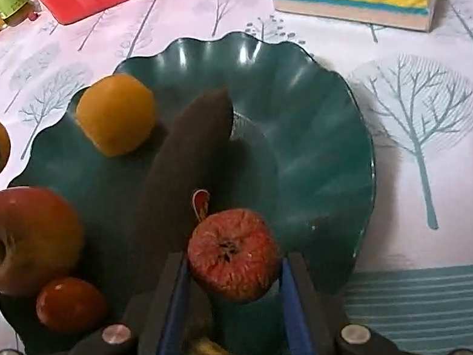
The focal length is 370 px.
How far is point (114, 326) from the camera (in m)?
0.079
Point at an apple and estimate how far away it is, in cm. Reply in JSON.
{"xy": [25, 232], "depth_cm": 16.7}
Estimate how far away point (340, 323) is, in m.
0.083
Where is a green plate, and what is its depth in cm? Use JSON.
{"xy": [301, 150], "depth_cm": 19.9}
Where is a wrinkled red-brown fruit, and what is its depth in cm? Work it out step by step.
Pixel: (234, 257)
Edge pixels: (219, 212), (248, 301)
Apparent size = √((248 - 219)² + (301 - 212)²) = 94 px
True size ≈ 3.1 cm
Depth = focal length × true size / apparent size = 370 × 3.1 / 94 = 12.2 cm
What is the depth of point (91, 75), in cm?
34.6
